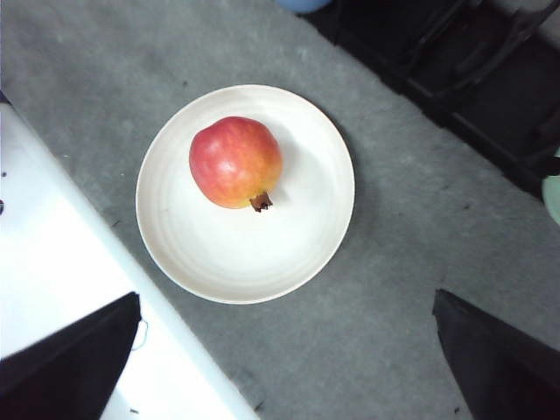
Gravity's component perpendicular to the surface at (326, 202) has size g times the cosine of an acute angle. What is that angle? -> About 19°
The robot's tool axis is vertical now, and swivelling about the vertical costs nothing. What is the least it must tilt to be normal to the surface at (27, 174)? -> About 1°
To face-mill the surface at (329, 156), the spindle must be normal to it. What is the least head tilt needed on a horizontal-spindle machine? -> About 55°
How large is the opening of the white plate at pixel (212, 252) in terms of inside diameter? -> About 19.2 cm
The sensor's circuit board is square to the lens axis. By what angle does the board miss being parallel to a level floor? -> About 15°
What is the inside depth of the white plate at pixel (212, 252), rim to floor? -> About 2.1 cm
